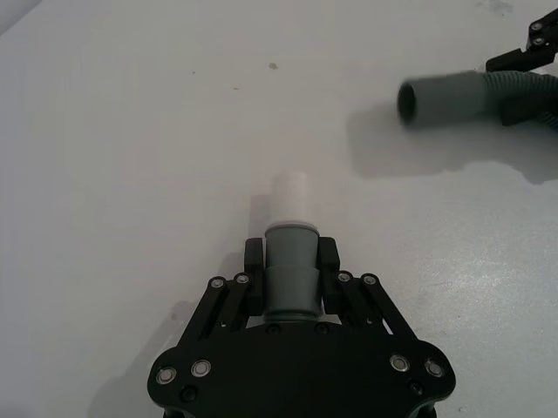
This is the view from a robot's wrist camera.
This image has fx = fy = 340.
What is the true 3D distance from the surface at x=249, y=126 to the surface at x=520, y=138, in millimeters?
~189 millimeters
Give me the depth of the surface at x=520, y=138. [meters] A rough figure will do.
~0.24 meters
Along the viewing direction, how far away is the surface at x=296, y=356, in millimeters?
~102 millimeters
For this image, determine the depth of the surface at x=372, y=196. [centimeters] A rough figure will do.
~19 centimeters
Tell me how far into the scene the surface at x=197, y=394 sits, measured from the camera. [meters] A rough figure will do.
~0.09 meters
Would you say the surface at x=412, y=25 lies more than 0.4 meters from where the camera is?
no
